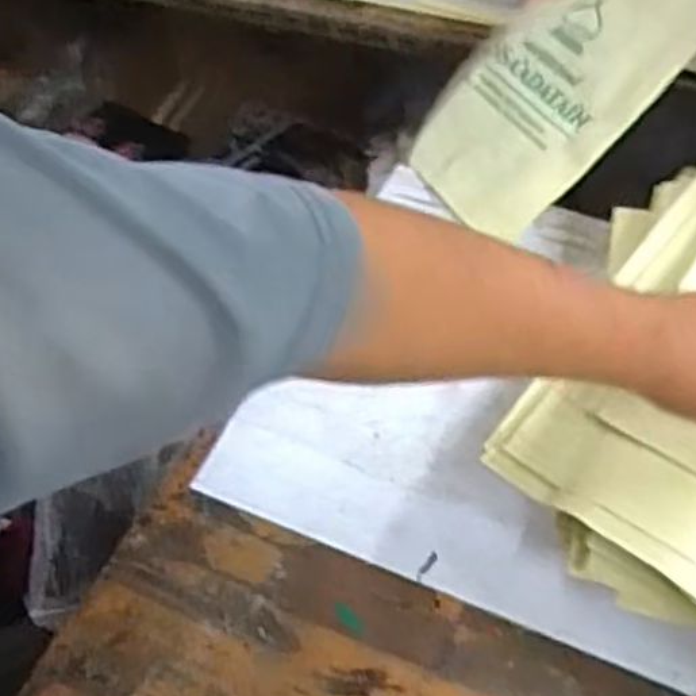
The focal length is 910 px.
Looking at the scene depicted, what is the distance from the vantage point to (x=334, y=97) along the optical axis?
1.618 m

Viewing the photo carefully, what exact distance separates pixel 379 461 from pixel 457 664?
18.0 centimetres

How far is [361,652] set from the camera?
66.6 cm

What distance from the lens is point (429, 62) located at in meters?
1.511

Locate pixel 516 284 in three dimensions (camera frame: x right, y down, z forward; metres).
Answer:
(0.083, -0.031, 0.450)

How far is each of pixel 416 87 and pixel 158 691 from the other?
1.186m

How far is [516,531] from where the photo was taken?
723 mm

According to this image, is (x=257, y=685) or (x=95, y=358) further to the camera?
(x=257, y=685)

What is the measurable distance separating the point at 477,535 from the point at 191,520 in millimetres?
231

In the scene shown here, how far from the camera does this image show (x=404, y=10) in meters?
1.451

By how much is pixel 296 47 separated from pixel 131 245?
1.334 meters

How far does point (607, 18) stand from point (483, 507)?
54.3cm

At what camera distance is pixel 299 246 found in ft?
1.176

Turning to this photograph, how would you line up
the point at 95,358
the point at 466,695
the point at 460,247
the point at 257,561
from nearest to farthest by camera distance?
the point at 95,358, the point at 460,247, the point at 466,695, the point at 257,561

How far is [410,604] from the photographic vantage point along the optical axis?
69.0 cm

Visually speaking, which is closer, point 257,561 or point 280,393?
point 257,561

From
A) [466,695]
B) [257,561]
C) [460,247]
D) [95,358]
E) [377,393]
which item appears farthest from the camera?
[377,393]

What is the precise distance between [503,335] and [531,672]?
320 mm

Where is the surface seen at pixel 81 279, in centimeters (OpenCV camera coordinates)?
(-7.8, -2.0, 26.8)

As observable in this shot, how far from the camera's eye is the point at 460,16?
143.5 cm

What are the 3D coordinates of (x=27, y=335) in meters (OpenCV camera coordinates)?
(-0.091, -0.003, 0.259)

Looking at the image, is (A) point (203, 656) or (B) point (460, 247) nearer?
(B) point (460, 247)

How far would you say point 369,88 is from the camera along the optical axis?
5.195 ft
